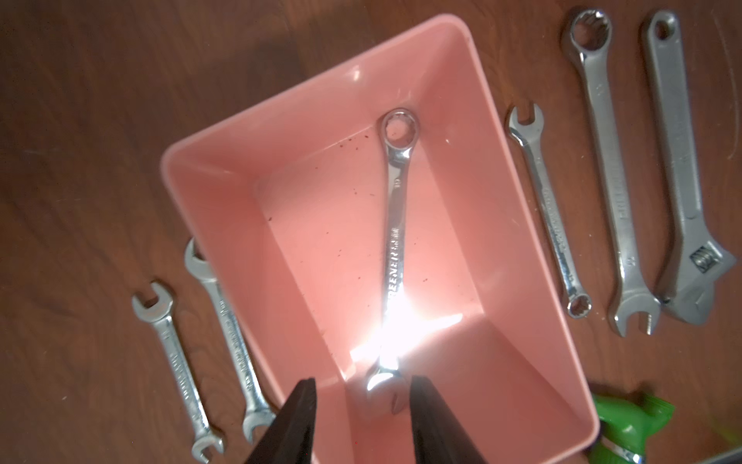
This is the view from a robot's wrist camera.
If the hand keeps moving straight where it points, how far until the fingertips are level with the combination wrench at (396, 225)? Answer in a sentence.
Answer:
The remaining forward travel before the fingers are even with the combination wrench at (396, 225) is 13.8 centimetres.
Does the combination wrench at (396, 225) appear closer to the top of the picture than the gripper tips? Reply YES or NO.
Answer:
YES.
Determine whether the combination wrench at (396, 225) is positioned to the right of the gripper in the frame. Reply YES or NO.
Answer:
YES
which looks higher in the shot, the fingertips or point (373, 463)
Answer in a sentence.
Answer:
In the shot, the fingertips appear higher than point (373, 463).
